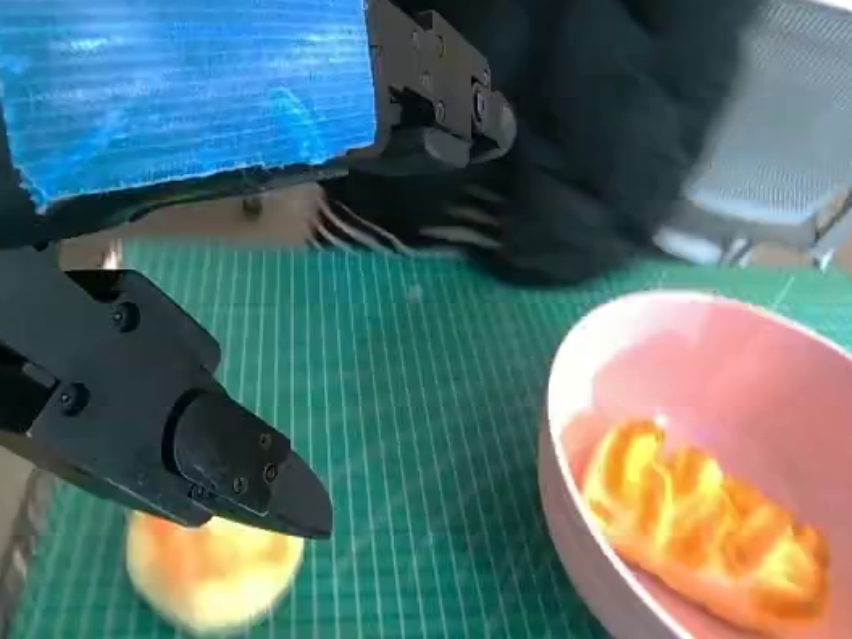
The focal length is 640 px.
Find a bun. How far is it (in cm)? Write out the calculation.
Position in the image: (212, 575)
Endpoints: (127, 571), (293, 582)
Apparent size = √((293 − 127)² + (582 − 571)²) = 166 px
True size ≈ 7.0 cm
Distance = focal length × true size ÷ apparent size = 640 × 7.0 ÷ 166 = 27.0 cm
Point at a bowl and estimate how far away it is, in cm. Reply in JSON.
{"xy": [833, 399], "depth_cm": 31.6}
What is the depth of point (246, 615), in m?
0.26
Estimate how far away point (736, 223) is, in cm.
97.5
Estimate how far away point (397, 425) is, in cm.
35.4
